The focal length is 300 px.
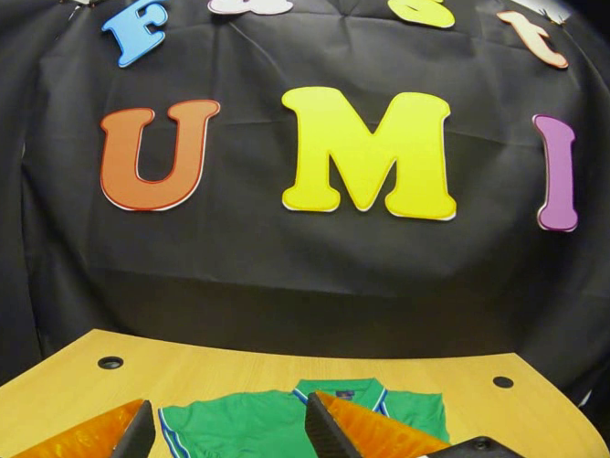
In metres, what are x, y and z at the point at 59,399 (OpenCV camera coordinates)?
(-0.367, 0.296, 0.258)

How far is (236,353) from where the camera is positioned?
0.534 meters

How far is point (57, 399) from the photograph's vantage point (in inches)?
10.02

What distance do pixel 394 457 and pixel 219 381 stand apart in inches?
17.45

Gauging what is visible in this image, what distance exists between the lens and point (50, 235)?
0.519 metres

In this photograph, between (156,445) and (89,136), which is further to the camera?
(89,136)

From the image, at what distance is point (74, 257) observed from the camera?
0.526 metres

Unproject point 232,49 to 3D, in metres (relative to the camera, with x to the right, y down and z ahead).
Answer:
(-0.127, -0.461, 0.529)

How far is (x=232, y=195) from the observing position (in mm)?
538

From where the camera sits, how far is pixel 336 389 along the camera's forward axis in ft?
1.405

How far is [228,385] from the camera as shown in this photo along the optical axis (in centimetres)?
41.7

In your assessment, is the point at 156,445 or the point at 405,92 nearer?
the point at 156,445

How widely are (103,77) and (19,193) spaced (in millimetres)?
410

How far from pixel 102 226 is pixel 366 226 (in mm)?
549

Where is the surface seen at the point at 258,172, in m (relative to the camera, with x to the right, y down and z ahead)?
(-0.082, -0.122, 0.537)

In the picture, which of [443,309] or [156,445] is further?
[443,309]

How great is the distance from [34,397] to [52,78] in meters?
0.881

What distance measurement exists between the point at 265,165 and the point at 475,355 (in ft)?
2.179

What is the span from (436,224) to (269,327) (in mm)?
396

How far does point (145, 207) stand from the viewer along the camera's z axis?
1.759ft

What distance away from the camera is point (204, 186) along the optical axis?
0.538 m
